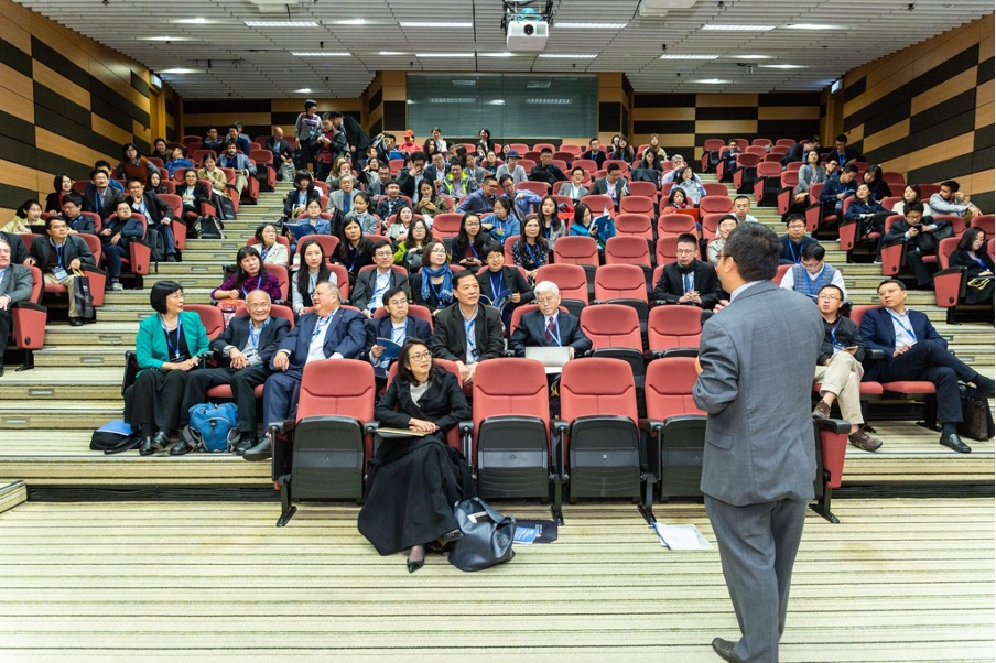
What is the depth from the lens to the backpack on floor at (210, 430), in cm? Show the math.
Edge pixels: (188, 425), (237, 425)
Physical span across the line of sight ≈ 27.8 cm
Span in pixels = 237 − 188 = 49 px
Focal length ≈ 680 px
Depth = focal length × physical span / span in pixels = 680 × 27.8 / 49 = 385.8 cm
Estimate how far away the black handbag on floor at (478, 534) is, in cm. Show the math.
Edge pixels: (477, 497), (477, 571)
Physical span across the line of sight ≈ 31.5 cm
Span in pixels = 571 − 497 = 74 px
Depth = focal length × physical span / span in pixels = 680 × 31.5 / 74 = 289.5 cm
